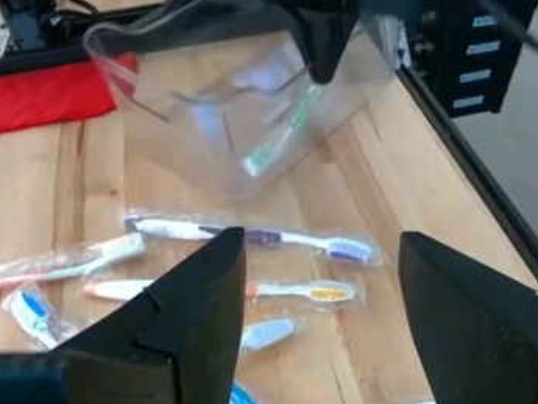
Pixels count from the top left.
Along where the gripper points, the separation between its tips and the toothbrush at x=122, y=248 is 23 centimeters.
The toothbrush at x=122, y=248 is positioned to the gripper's left.
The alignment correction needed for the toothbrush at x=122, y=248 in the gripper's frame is 12 centimeters left and 13 centimeters down.
